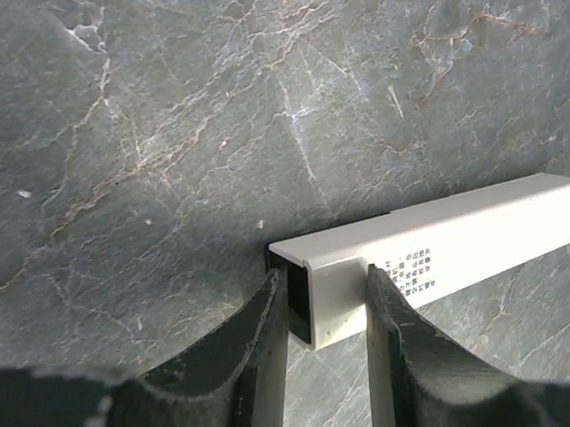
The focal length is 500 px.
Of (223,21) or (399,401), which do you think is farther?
(223,21)

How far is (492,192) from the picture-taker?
19.3cm

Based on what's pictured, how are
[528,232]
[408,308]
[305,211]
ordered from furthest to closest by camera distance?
[528,232] > [305,211] > [408,308]

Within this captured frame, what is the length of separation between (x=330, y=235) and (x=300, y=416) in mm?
71

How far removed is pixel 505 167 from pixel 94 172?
169mm

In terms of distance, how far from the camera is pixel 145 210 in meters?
0.135

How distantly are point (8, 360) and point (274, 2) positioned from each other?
0.115m

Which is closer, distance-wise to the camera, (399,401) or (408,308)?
(399,401)

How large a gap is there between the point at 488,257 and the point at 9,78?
158 mm

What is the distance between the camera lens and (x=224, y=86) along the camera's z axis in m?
0.139

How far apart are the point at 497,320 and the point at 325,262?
0.140m

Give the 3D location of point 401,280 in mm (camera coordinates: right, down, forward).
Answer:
(38, 22, 156)

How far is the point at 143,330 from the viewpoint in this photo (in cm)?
14.1

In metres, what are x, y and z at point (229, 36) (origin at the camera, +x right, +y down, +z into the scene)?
(-0.015, -0.048, 0.137)

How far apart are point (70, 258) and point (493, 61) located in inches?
6.71

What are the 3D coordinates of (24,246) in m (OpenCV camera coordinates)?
(-0.060, 0.008, 0.122)

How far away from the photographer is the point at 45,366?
0.130 m

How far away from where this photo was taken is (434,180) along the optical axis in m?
0.191

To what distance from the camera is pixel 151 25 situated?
0.126m

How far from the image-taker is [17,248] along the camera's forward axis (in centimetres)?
12.1

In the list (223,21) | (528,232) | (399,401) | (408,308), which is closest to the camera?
(399,401)

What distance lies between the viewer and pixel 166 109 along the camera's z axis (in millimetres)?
132

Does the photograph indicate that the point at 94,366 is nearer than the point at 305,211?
Yes
